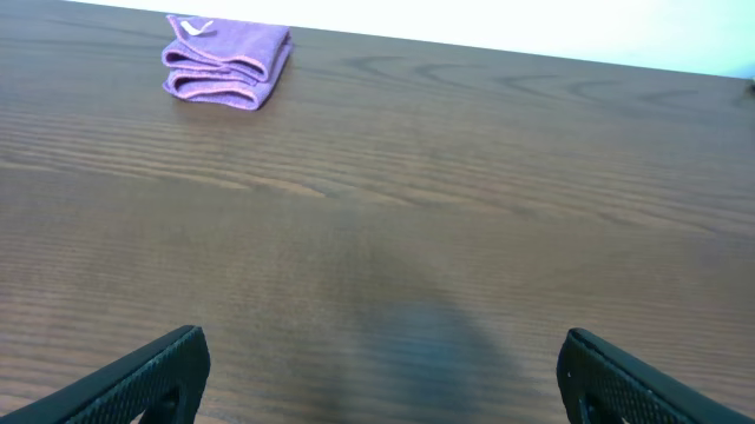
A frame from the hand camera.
Is the cloth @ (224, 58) on the gripper's right or left side?
=> Left
Would the gripper still be short of the cloth after advancing 20 centimeters in the direction it points? Return a boolean.
=> True
Vertically, in the tool's frame, how far is it from the tool tip's line to the cloth?
=> Up by 4.3 centimeters
